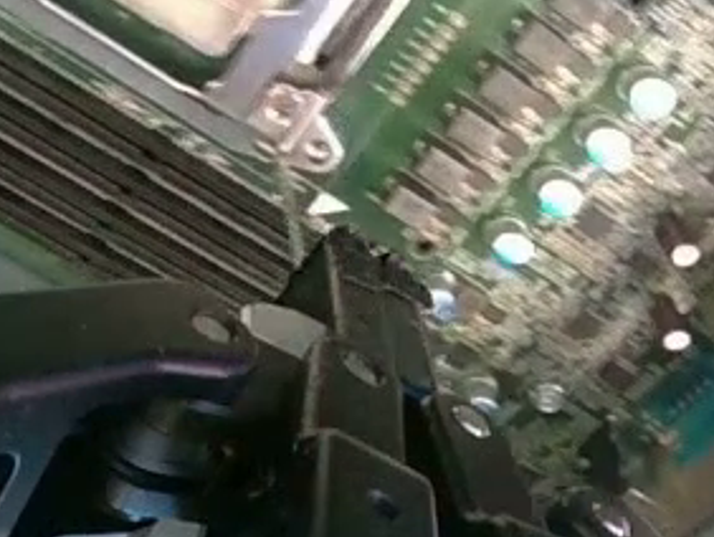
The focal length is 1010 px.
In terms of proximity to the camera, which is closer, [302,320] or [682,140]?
[302,320]

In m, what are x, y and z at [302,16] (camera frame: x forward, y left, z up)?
(0.194, 0.011, 0.047)

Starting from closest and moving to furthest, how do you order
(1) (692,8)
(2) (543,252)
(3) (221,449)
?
1. (3) (221,449)
2. (1) (692,8)
3. (2) (543,252)

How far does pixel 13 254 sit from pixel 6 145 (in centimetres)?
2.7

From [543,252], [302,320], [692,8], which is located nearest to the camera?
[302,320]

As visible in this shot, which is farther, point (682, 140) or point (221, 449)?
point (682, 140)

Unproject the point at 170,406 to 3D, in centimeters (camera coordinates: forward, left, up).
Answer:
(10.4, 2.0, -1.4)

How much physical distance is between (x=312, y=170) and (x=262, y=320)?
0.094m

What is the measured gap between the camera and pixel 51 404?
89mm

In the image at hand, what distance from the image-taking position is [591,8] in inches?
7.62

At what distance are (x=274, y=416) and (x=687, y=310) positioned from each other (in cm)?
14.7

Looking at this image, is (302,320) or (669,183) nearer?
(302,320)

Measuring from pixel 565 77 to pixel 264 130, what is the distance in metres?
0.061

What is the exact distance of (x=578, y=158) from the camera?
0.702ft

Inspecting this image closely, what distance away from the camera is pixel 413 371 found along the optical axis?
0.132 meters

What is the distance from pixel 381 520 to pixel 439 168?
12.9 centimetres

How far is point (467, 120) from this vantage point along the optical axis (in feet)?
0.669

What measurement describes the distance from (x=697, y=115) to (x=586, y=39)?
2.9cm

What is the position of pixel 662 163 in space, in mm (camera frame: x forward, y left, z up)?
(216, -63, 21)

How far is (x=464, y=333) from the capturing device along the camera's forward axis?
0.238 metres

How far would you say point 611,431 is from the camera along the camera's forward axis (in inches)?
9.76

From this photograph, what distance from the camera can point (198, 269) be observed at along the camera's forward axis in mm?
227

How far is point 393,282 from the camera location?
0.154 metres
